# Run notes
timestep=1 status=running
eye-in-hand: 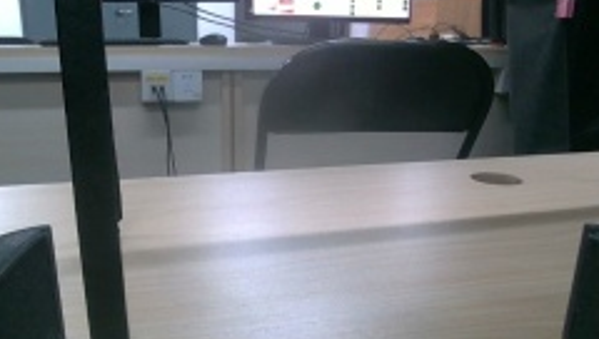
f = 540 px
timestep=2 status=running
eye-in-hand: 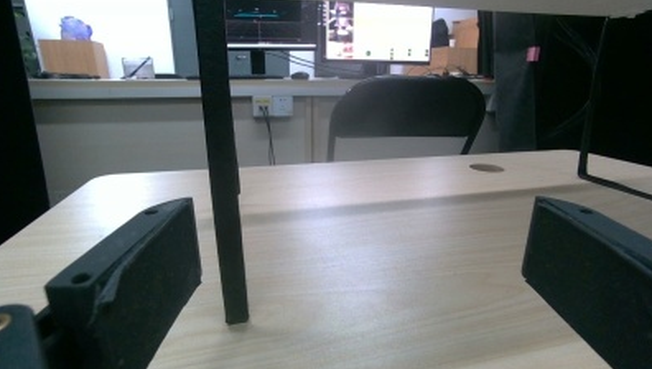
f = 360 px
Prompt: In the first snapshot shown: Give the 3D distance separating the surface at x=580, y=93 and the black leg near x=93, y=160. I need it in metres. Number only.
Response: 1.564

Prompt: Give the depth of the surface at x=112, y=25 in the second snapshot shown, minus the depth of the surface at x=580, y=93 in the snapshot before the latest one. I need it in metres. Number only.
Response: 2.366

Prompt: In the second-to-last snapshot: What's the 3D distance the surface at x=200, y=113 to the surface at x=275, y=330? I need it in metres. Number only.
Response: 1.346

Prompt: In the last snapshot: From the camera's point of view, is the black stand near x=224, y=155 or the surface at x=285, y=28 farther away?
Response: surface at x=285, y=28

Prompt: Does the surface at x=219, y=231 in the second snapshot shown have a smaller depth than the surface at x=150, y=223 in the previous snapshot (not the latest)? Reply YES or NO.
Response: YES

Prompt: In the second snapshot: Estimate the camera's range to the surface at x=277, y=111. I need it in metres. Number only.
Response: 1.514

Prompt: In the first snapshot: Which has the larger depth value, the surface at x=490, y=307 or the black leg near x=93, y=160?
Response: surface at x=490, y=307

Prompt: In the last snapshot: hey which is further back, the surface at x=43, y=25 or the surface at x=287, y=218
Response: surface at x=43, y=25

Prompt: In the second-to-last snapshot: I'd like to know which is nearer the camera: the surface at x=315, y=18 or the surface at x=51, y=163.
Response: surface at x=51, y=163

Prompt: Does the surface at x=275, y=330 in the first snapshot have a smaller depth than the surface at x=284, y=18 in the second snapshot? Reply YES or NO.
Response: YES

